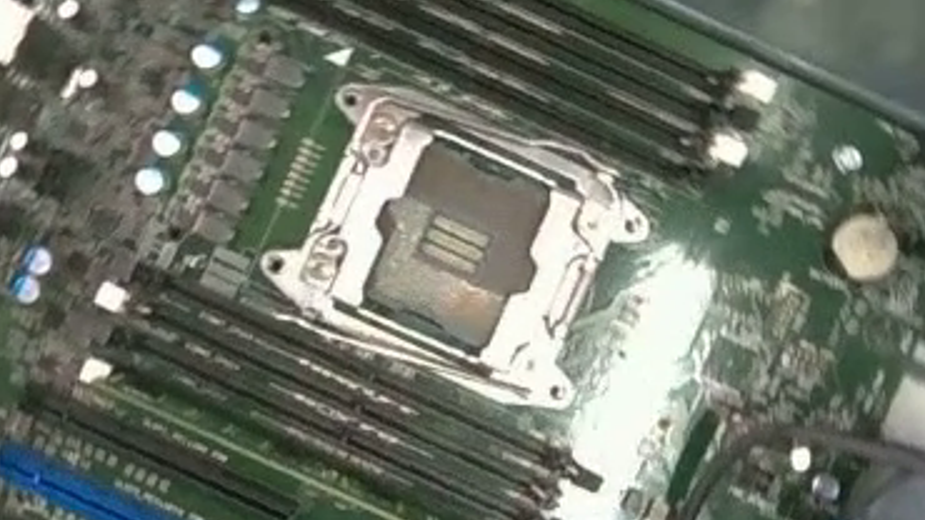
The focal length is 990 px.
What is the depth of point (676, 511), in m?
0.301
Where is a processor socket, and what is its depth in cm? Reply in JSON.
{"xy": [461, 236], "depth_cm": 30.1}
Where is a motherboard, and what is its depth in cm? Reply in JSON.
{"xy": [361, 241], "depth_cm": 29.7}
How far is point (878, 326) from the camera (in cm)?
30.3
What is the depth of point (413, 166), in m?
0.300
